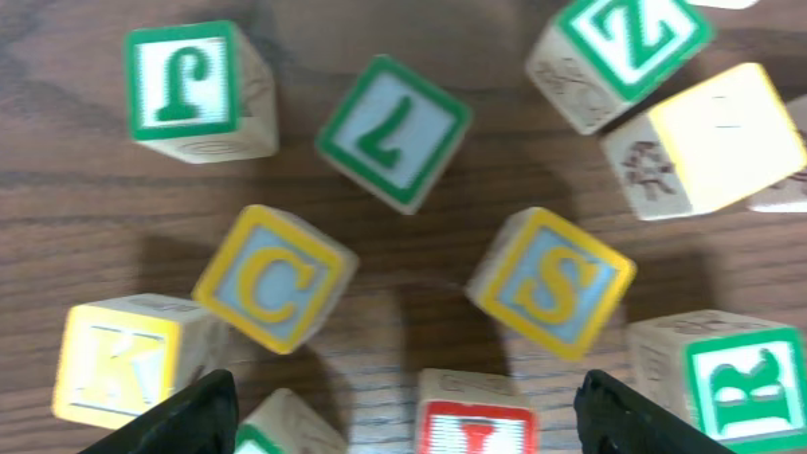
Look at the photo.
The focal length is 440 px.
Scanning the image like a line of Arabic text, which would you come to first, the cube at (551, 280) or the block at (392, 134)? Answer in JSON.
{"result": "the cube"}
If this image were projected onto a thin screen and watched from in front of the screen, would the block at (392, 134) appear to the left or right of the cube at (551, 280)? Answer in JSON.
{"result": "left"}
